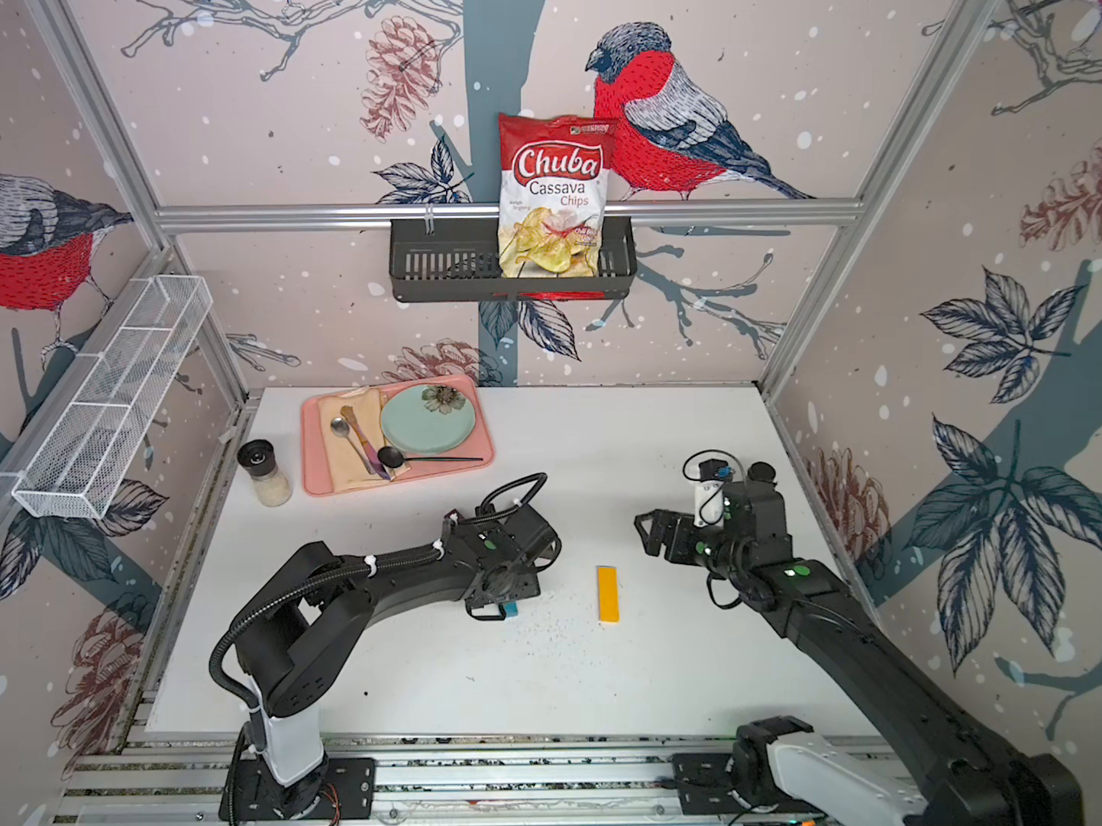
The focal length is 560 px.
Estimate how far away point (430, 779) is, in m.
0.761
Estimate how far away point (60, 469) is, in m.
0.705
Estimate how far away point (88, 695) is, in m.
0.798
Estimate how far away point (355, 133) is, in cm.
86.7
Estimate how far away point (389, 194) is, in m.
0.949
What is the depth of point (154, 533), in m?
0.968
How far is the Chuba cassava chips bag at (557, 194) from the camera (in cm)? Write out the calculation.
Endpoints: (557, 112), (557, 275)
Real span ≈ 24.0 cm
Span in pixels = 275 - 112 = 163 px
Distance from the camera = focal length × real span / span in pixels = 560 × 24.0 / 163 = 82.5 cm
